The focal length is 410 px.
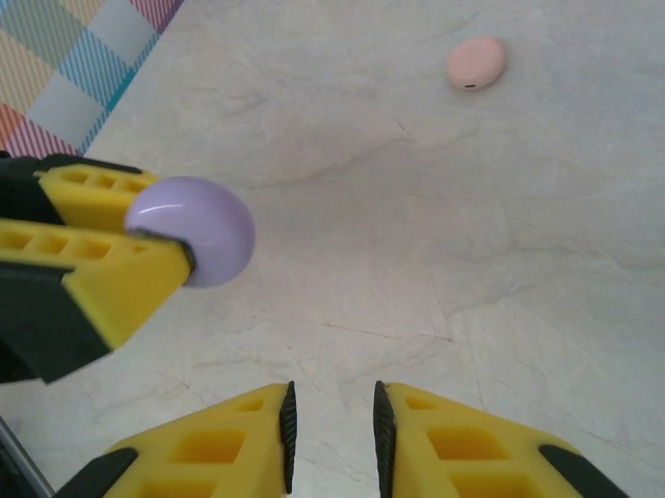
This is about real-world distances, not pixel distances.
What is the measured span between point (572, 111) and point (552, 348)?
18.4cm

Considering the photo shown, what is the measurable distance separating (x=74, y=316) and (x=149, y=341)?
307 mm

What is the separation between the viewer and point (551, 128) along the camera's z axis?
0.31m

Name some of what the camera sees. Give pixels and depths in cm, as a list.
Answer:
- pink case (476, 63): 34.9 cm

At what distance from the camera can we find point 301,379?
323 millimetres

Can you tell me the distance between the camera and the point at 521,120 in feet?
1.07

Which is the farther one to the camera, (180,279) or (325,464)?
(325,464)

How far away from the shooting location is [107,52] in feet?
2.25

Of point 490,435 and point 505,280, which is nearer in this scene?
point 490,435

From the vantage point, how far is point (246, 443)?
6.4cm

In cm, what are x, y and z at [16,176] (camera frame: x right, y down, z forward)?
(-11.8, -2.8, 15.3)

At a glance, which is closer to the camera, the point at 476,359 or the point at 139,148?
the point at 476,359

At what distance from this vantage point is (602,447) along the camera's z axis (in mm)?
225

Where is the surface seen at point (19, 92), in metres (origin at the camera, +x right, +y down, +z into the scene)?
(-0.460, -0.235, 0.604)

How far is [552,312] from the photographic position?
0.863ft

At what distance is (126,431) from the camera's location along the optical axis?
381mm

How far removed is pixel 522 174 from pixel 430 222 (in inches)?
3.01

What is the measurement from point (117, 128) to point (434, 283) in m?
0.56
